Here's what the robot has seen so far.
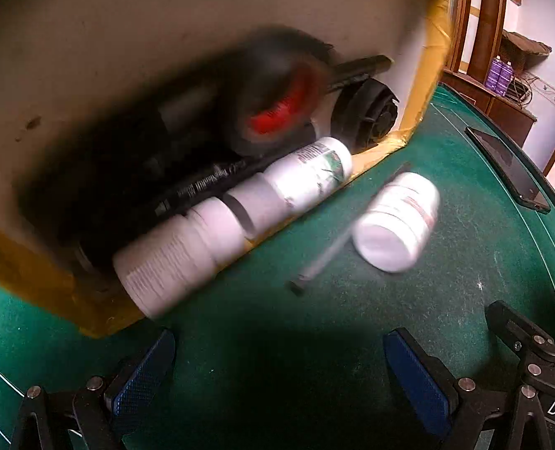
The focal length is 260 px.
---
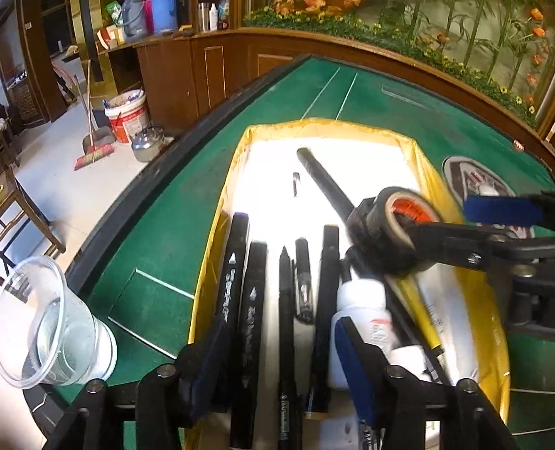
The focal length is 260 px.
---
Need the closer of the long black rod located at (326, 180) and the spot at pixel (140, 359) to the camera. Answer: spot at pixel (140, 359)
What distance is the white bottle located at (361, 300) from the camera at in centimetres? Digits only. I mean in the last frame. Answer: 12.6
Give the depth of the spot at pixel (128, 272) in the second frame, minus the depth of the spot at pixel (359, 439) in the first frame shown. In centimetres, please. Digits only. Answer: 10.2
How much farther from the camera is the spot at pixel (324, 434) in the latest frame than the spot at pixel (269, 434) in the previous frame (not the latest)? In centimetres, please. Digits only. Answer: 3.2
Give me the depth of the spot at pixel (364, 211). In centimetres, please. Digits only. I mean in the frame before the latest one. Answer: 16.3
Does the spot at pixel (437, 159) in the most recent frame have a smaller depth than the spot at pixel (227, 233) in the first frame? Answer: No.
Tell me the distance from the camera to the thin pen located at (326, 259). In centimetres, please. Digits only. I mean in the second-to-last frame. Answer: 13.8
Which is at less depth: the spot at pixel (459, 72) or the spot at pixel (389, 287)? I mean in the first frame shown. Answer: spot at pixel (389, 287)
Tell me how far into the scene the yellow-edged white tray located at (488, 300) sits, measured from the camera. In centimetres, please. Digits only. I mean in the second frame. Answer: 12.5
